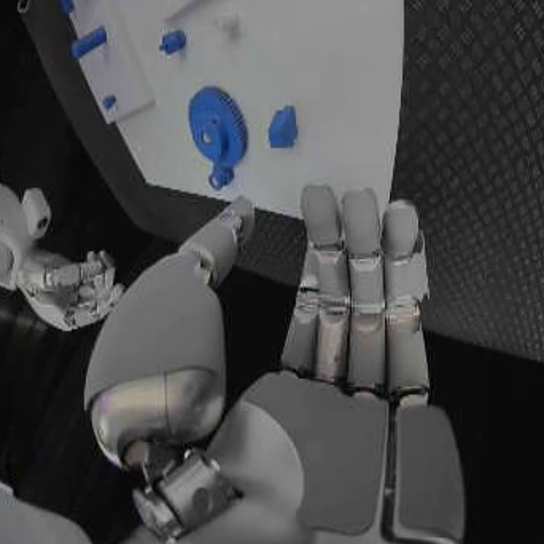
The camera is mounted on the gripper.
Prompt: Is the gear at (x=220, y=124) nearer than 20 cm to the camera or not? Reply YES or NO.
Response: YES

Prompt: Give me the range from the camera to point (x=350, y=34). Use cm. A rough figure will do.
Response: 8 cm

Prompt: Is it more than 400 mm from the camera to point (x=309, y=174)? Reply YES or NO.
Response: NO

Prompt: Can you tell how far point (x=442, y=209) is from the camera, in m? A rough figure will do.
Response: 0.12 m

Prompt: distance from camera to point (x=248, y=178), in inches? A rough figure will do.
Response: 8 in

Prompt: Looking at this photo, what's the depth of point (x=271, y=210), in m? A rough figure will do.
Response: 0.22 m

